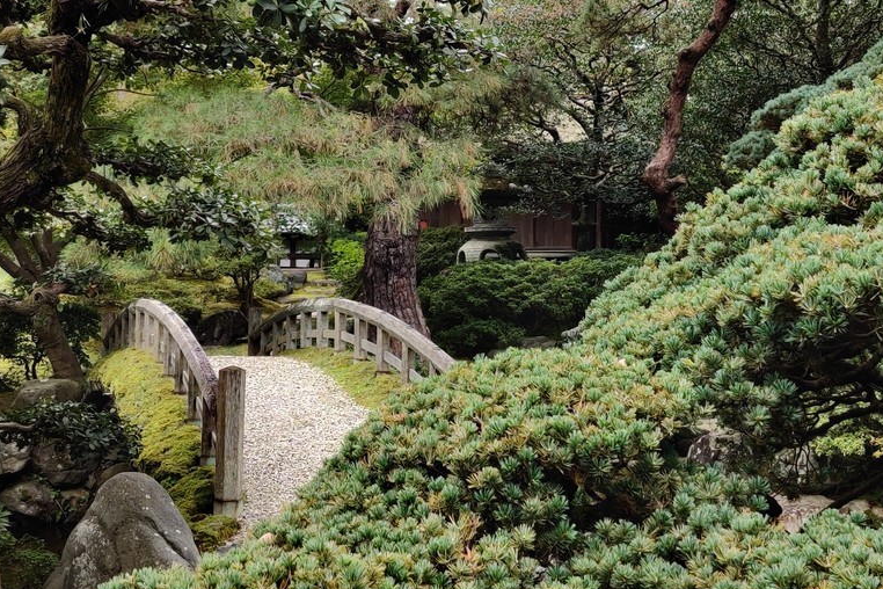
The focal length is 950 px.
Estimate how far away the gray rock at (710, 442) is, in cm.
286.9
